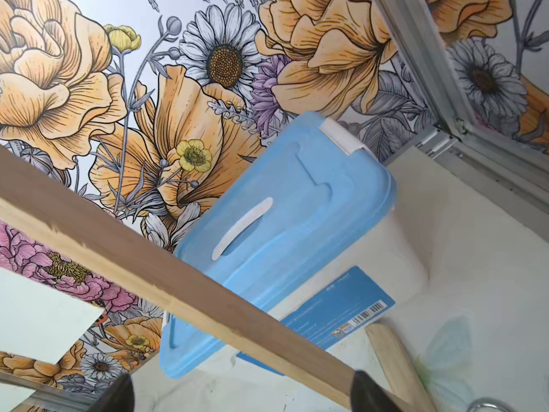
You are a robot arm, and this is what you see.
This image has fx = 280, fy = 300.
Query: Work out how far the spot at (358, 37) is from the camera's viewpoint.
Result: 449 millimetres.
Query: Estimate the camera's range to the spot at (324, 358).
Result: 205 millimetres.
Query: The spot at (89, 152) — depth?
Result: 453 millimetres.
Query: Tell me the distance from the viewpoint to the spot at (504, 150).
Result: 445 millimetres.
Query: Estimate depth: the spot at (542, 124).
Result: 386 millimetres.
